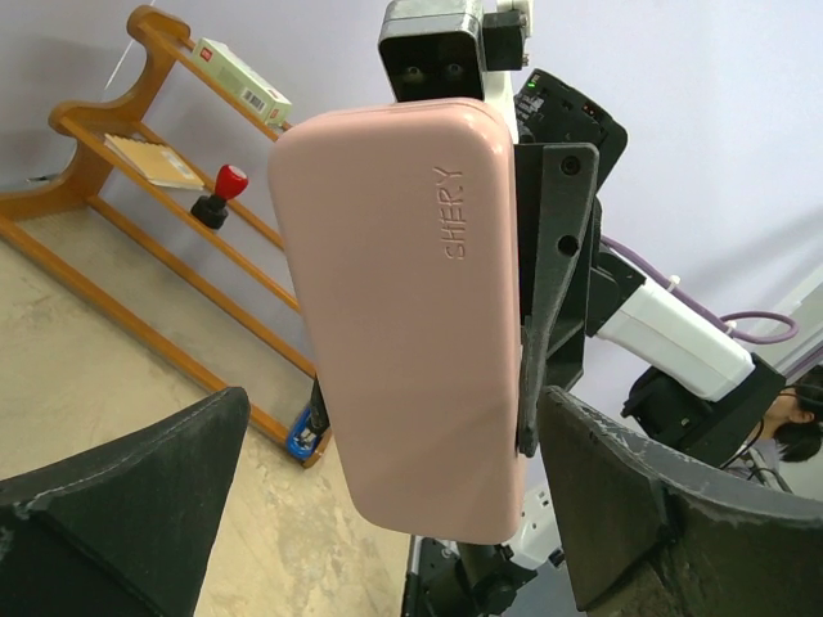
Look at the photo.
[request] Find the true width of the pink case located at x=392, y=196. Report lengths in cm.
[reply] Something like 6.8 cm.
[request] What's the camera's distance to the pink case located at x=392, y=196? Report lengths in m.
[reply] It's roughly 0.135 m from the lens.
